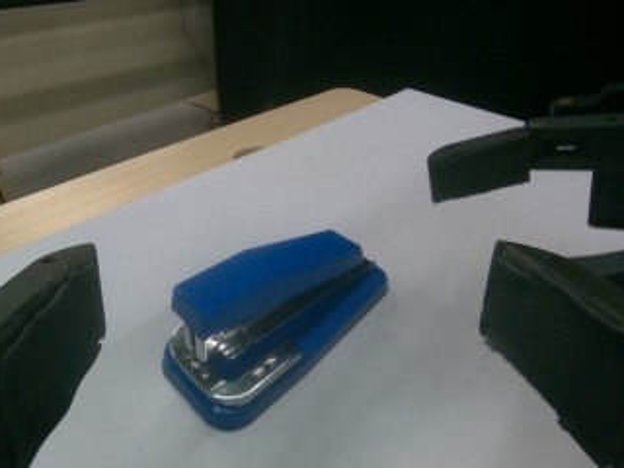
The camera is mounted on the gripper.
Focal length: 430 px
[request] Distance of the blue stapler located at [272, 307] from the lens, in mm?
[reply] 190 mm
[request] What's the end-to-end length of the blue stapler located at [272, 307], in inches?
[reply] 4.4 in
